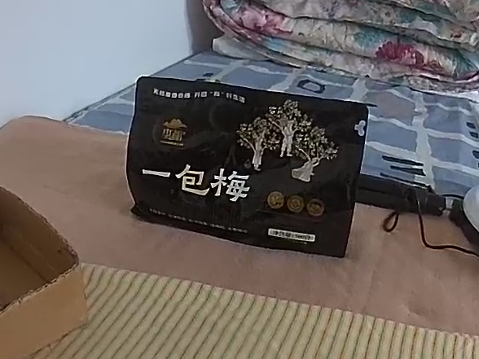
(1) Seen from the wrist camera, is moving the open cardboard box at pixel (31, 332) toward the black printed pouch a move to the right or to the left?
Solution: Right
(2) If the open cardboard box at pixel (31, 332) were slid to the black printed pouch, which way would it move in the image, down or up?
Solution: Up
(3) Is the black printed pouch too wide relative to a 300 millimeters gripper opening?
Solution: No
